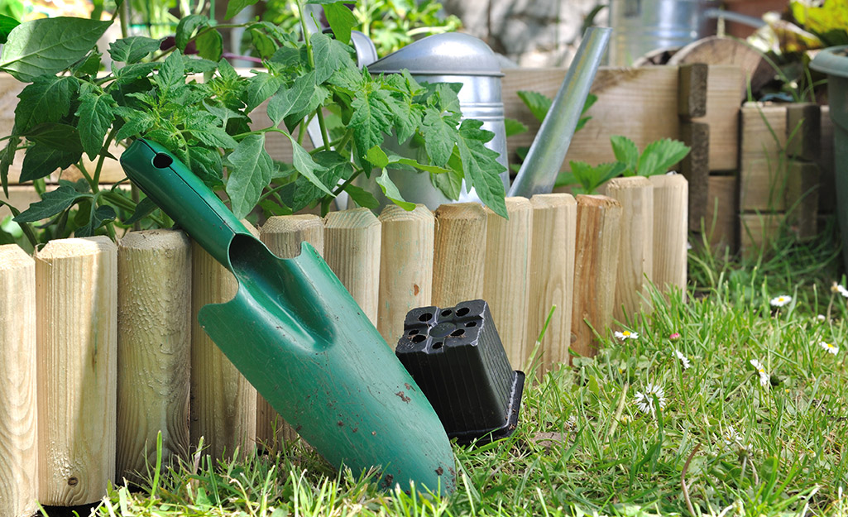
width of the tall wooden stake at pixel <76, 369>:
48mm
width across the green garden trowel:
83mm
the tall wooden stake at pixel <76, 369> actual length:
168mm
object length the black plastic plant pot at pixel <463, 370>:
101mm
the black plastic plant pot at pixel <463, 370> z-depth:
767mm
